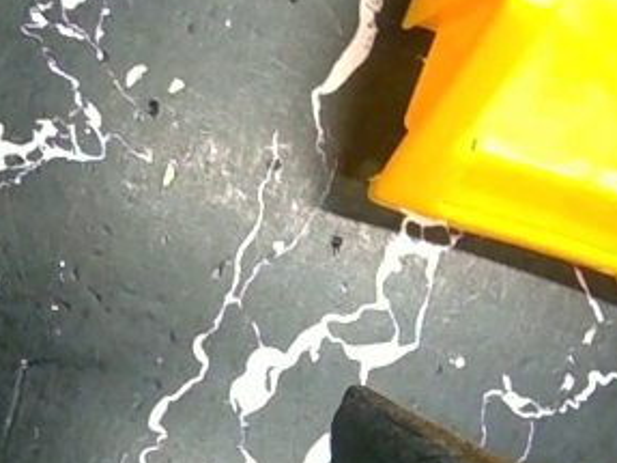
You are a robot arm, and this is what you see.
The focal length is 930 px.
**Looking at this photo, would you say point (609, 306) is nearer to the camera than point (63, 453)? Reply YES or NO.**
NO

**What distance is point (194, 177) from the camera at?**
26.3 centimetres

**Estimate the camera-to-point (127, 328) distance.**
25.8 centimetres

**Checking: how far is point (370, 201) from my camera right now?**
27.5 centimetres

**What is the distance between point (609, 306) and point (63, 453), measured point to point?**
16.1 centimetres

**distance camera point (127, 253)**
25.8 centimetres

